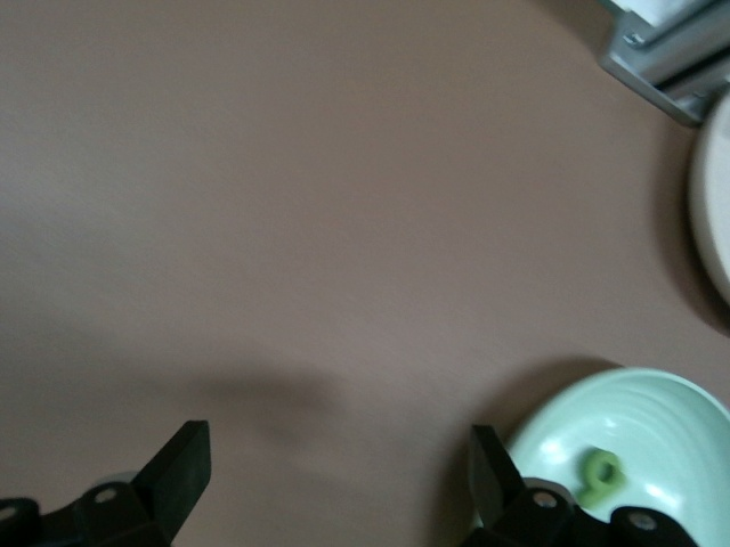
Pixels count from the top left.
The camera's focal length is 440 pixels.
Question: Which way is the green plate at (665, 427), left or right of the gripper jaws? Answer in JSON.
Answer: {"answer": "right"}

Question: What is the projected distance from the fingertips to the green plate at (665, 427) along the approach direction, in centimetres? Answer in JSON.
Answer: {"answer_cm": 9.0}

